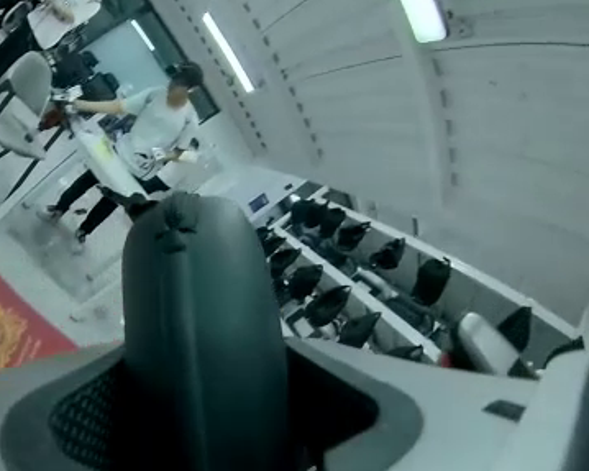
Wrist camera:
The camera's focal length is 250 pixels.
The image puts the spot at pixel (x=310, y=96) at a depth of 9.3 feet.
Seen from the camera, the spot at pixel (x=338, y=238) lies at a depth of 5.4 feet.
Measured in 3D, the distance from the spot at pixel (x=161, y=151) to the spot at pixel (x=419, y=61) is 6.2 feet.
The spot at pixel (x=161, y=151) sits 4.9 feet from the camera.
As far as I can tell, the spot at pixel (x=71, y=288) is 3.7 feet from the camera.
